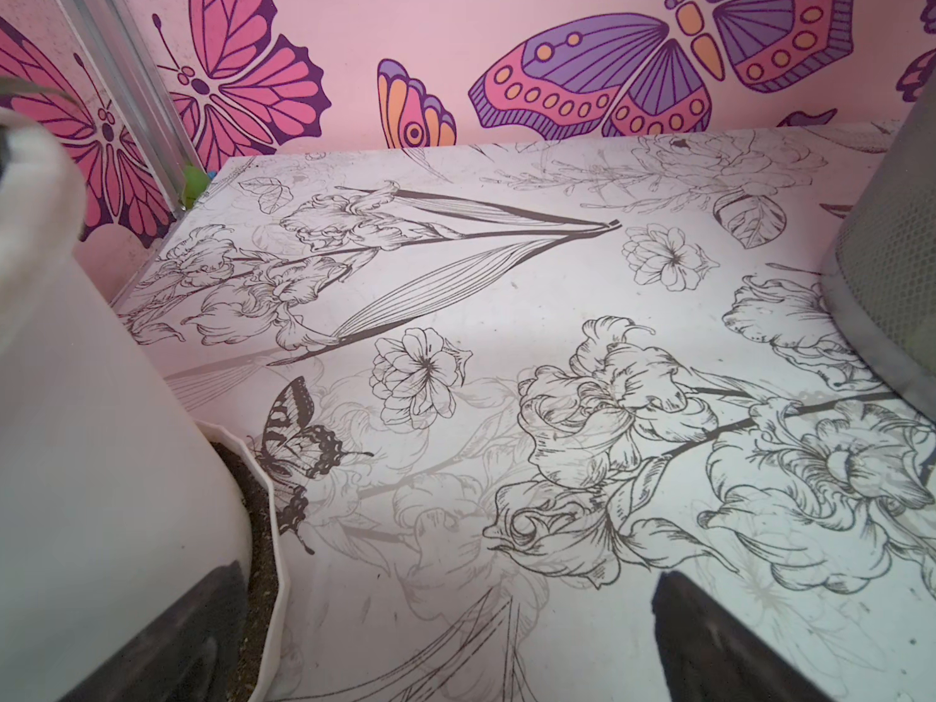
- Is the white flowerpot at pixel (55, 501) left or right of the robot hand?
Options: right | left
- left
- From the camera, how far is the white flowerpot at pixel (55, 501)?
Options: 8.4 centimeters | 4.0 centimeters
- 8.4 centimeters
